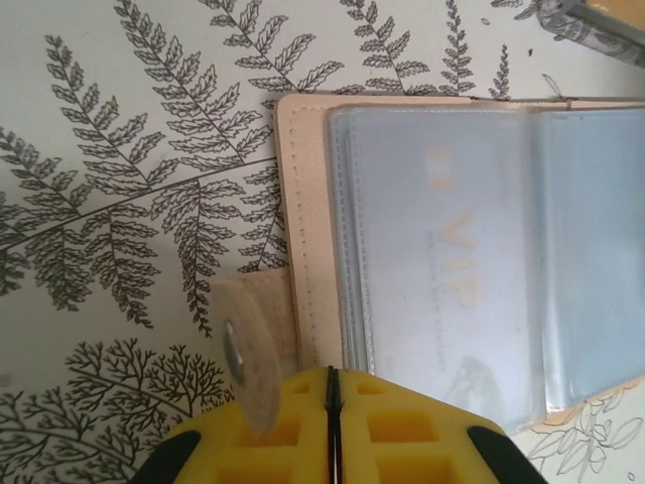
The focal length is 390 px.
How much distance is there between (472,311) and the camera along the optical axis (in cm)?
11.0

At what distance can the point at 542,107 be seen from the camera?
0.13m

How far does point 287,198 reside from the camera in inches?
3.66

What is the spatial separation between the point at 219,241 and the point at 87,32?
5.1 cm

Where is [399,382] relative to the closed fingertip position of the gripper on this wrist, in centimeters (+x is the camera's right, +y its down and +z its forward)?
(1.8, 0.2, 0.9)

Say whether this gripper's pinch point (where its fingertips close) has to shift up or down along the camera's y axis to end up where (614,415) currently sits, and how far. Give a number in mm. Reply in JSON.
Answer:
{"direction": "down", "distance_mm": 32}

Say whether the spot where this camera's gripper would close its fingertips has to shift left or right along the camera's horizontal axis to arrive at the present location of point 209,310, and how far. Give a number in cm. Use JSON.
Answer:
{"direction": "left", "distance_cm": 2.9}

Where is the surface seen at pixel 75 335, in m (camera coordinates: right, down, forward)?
(-0.051, 0.019, 0.080)

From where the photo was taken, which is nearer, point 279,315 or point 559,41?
point 279,315

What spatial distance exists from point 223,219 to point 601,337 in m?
0.13

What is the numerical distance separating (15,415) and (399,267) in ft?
0.29

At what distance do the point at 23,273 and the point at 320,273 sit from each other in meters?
0.06

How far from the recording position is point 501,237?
4.48 inches

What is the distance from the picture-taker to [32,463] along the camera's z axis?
77 millimetres

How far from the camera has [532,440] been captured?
13.2cm

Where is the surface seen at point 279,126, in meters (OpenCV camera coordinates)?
(-0.011, -0.027, 0.093)

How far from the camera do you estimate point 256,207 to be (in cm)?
9.4

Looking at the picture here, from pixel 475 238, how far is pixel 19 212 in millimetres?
108

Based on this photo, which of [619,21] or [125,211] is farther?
[619,21]

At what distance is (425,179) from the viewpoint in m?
0.10

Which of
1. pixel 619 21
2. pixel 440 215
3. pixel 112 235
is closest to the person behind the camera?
pixel 112 235

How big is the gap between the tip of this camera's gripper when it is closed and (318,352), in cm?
0.9

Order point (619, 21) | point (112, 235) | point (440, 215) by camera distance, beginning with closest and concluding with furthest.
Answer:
point (112, 235) → point (440, 215) → point (619, 21)

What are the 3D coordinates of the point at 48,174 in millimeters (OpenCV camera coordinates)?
(-55, -14, 78)

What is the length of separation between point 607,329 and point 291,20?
0.462 ft

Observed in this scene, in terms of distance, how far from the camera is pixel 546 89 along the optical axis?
133mm
